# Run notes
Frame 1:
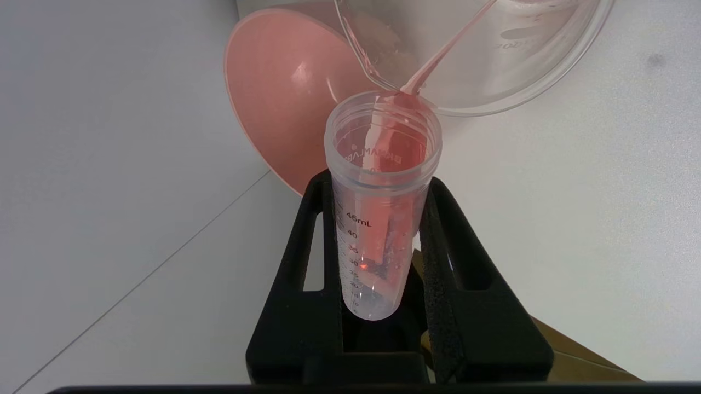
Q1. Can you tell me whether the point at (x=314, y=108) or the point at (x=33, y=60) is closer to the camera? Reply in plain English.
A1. Of the point at (x=314, y=108) and the point at (x=33, y=60), nearest the camera position is the point at (x=33, y=60).

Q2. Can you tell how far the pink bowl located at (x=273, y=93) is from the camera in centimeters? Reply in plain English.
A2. The distance between the lens and the pink bowl located at (x=273, y=93) is 27.2 cm.

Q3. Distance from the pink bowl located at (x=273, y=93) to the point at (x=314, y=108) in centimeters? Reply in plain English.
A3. Straight-line distance, the point at (x=314, y=108) to the pink bowl located at (x=273, y=93): 3.4 cm.

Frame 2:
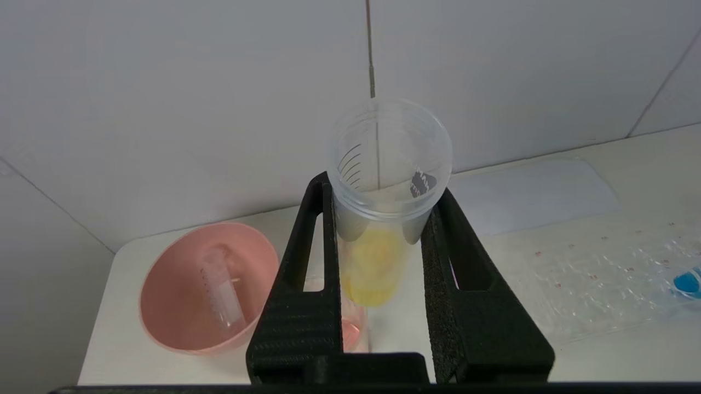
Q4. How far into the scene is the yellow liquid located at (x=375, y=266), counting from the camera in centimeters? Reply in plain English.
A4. In this image, the depth of the yellow liquid located at (x=375, y=266) is roughly 12.6 cm.

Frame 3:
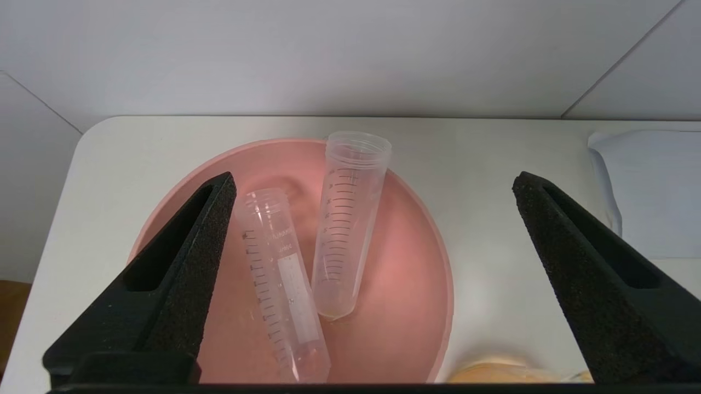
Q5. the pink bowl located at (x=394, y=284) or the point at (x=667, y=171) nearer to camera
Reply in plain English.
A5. Checking the pink bowl located at (x=394, y=284) against the point at (x=667, y=171), the one with less depth is the pink bowl located at (x=394, y=284).

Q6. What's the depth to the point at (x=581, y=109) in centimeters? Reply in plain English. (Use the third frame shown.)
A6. The picture puts the point at (x=581, y=109) at a depth of 28.5 cm.

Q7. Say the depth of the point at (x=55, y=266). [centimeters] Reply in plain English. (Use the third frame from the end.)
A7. The point at (x=55, y=266) is at a depth of 26.9 cm.

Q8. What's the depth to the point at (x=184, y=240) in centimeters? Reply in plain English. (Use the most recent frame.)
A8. The picture puts the point at (x=184, y=240) at a depth of 8.8 cm.

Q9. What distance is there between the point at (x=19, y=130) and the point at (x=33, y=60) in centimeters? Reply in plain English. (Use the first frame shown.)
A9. The point at (x=19, y=130) and the point at (x=33, y=60) sit about 4.4 cm from each other.

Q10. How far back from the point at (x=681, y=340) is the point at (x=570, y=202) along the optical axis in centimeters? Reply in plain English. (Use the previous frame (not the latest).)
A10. How much farther the point at (x=570, y=202) is than the point at (x=681, y=340) from the camera: 11.5 cm.

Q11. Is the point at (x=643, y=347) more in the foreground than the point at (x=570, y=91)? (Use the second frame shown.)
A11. Yes.

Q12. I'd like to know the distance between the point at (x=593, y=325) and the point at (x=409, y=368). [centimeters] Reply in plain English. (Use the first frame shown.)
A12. The distance from the point at (x=593, y=325) to the point at (x=409, y=368) is 32.3 cm.

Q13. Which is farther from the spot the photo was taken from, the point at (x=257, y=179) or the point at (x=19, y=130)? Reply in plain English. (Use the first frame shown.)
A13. Between the point at (x=257, y=179) and the point at (x=19, y=130), the greater distance from the camera belongs to the point at (x=257, y=179).

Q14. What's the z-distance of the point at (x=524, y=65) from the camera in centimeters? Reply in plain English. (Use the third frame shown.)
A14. Measured from the camera, the point at (x=524, y=65) is 23.5 cm away.

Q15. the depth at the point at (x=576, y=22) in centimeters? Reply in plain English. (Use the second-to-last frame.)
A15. The point at (x=576, y=22) appears at a camera distance of 37.9 cm.

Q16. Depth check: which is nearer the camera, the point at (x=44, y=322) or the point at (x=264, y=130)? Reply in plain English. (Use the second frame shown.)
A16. In the depth comparison of the point at (x=44, y=322) and the point at (x=264, y=130), the closer one is the point at (x=264, y=130).

